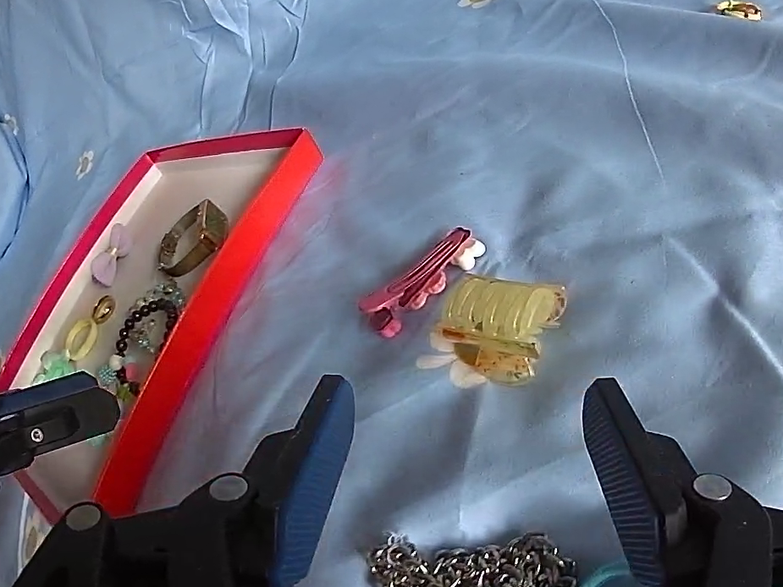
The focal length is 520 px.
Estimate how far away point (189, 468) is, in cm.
20.4
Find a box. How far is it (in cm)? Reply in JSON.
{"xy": [216, 315], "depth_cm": 25.9}
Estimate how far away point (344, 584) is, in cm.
13.9
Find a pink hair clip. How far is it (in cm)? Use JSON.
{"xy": [420, 282], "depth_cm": 21.8}
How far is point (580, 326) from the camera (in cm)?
18.3
